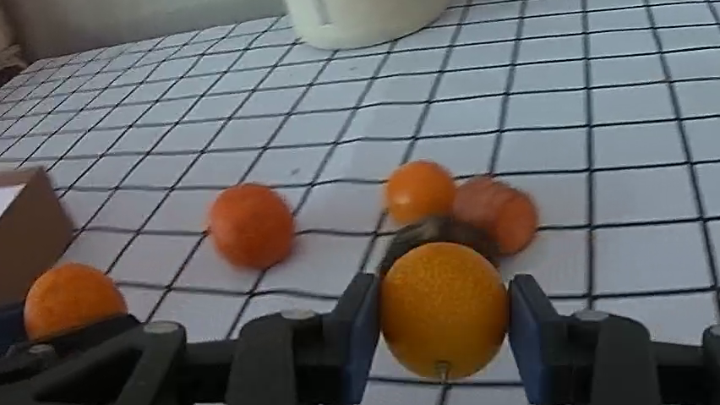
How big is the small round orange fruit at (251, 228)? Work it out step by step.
Real span ≈ 3.7 cm
Endpoints: (251, 183), (251, 268)
Span in the image = 268 - 183 = 85 px
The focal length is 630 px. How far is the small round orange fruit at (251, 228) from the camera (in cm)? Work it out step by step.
Distance from the camera = focal length × real span / span in the image = 630 × 3.7 / 85 = 27.4 cm
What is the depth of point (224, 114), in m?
0.417
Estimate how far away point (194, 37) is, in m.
0.584
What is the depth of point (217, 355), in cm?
9.0
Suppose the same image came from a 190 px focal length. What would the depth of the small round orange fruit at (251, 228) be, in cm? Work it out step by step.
Distance from the camera = focal length × real span / span in the image = 190 × 3.7 / 85 = 8.3 cm
